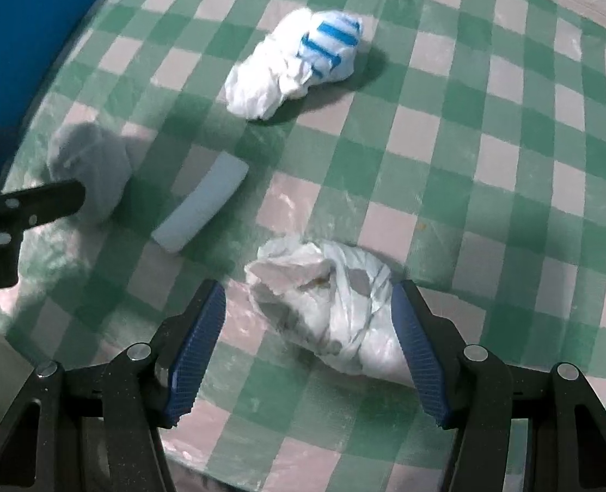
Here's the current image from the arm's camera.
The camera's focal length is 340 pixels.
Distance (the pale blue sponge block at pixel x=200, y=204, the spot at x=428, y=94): 164 mm
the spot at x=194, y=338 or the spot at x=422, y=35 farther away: The spot at x=422, y=35
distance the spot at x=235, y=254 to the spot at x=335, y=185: 72 mm
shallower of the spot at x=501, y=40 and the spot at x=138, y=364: The spot at x=138, y=364
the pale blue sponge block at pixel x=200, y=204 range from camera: 189 mm
